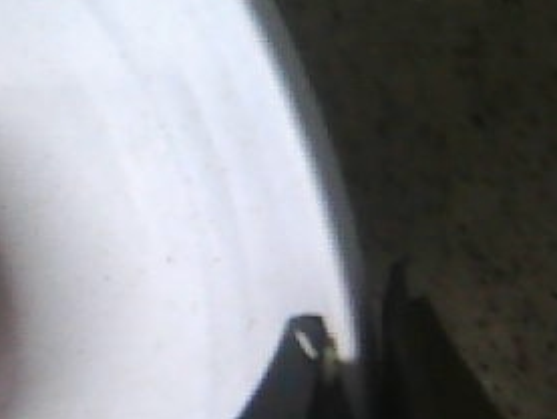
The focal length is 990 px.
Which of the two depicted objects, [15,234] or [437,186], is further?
[437,186]

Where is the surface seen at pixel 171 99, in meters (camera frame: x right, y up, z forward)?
(-0.014, 0.014, 0.130)

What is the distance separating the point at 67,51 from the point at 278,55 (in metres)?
0.04

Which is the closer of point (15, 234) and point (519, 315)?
point (15, 234)

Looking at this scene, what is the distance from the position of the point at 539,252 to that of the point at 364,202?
1.60 inches

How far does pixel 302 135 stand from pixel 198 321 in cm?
4.2

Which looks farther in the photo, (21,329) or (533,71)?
(533,71)

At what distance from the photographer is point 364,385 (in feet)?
0.33

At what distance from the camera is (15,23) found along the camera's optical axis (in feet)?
0.47

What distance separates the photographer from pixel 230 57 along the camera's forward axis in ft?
0.39

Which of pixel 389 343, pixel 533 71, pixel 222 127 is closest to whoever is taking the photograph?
pixel 389 343

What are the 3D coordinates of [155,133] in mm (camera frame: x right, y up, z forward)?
(-17, 10, 135)

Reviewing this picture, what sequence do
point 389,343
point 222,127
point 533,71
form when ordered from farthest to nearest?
point 533,71 → point 222,127 → point 389,343

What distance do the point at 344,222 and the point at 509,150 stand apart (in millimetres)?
91

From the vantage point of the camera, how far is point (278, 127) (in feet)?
0.37

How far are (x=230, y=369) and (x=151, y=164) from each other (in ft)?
0.10

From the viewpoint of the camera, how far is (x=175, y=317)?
0.14 metres

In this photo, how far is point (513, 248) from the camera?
7.48 inches

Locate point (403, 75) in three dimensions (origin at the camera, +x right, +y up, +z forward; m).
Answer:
(0.026, 0.027, 0.201)

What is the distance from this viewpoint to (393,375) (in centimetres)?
9.9

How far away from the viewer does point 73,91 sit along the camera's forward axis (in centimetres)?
14.1

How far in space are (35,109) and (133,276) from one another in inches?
1.12

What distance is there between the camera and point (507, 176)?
18.9 cm
